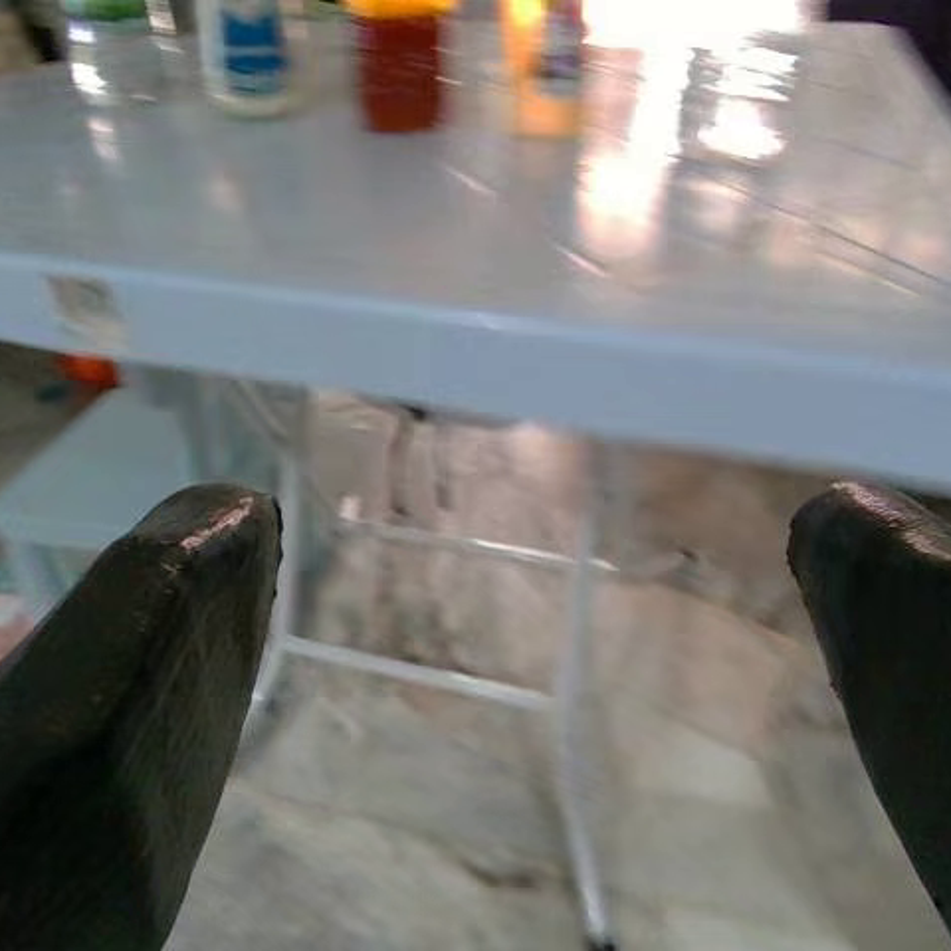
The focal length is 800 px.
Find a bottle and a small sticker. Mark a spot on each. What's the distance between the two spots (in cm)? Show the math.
Bottle: pixel (252, 46), depth ≈ 52.7 cm
Small sticker: pixel (84, 310), depth ≈ 34.2 cm
Offset across the image ≈ 21.2 cm
Depth offset = 52.7 - 34.2 = 18.5 cm
Distance = √(offset across the image² + depth offset²) = √(21.2² + 18.5²) = 28.1 cm
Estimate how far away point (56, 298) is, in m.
0.345
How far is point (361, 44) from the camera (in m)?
0.482
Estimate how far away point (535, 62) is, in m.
0.463
